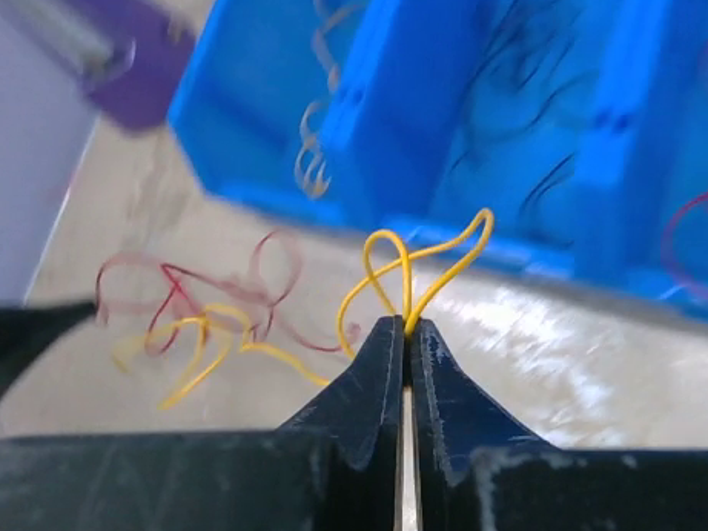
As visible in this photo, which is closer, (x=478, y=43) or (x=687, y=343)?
(x=687, y=343)

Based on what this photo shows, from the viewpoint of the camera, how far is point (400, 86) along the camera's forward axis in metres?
0.374

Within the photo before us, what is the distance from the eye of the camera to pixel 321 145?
14.09 inches

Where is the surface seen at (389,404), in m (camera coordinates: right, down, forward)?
(0.005, 0.021, 0.091)

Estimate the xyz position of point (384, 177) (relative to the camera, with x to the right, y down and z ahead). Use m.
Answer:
(0.020, -0.055, 0.379)

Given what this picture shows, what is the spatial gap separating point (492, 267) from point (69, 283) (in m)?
0.452

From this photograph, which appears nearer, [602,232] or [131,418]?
[602,232]

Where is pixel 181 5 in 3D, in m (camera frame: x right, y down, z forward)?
(-0.185, -0.282, 0.668)

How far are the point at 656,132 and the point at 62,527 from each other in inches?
12.80

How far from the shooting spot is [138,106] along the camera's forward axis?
23.52 inches

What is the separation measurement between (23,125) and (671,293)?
0.674m

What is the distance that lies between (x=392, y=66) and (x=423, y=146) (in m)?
0.064

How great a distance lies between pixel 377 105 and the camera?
0.360 meters

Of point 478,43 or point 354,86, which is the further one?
point 478,43

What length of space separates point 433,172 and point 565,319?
0.455 ft

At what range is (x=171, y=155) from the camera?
0.605m

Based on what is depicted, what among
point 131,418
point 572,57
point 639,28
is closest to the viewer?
point 639,28

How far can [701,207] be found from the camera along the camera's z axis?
334mm

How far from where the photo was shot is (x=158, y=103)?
0.595 metres

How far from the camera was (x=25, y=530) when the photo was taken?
0.033m

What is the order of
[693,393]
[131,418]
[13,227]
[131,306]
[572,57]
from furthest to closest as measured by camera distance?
[13,227] > [131,306] > [131,418] > [572,57] > [693,393]

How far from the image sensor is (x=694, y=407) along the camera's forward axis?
313 millimetres

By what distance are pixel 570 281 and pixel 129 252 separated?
0.430 m
